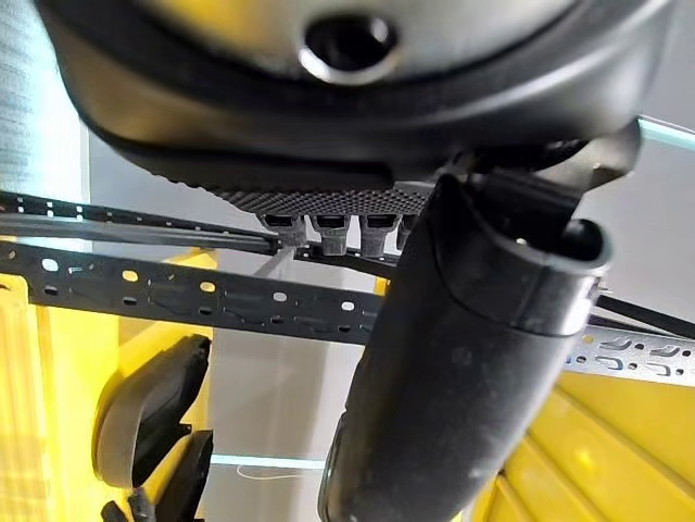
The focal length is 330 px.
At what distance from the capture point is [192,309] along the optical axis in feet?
1.018

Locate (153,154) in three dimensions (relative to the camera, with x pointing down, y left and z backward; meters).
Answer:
(-0.023, 0.039, -0.062)

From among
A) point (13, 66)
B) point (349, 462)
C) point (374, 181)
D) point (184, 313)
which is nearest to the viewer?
point (374, 181)

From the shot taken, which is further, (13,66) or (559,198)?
(13,66)

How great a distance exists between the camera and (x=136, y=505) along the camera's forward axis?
45.2 centimetres

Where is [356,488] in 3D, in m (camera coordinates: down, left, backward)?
(0.059, 0.002, -0.092)

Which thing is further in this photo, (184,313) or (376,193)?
(184,313)

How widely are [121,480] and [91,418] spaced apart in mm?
79

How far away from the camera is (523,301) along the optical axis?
0.062 m

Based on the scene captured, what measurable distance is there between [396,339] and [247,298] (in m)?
0.270

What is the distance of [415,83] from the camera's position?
48mm

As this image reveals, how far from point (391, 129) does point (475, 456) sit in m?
0.073

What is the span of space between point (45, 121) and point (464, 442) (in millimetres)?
1231

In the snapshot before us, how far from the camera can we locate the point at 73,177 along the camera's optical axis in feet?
3.056

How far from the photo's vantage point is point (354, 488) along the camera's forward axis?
0.093 metres

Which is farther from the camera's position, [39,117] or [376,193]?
[39,117]

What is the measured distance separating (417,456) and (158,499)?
0.668 meters

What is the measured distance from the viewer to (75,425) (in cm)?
33.9

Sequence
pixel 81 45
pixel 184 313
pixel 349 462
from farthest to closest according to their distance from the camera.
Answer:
pixel 184 313, pixel 349 462, pixel 81 45

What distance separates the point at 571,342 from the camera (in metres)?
0.067

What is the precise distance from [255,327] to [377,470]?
26.1cm

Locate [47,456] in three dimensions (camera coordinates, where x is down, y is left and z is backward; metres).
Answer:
(0.176, 0.310, -0.318)

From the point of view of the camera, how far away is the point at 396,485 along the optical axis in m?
0.084
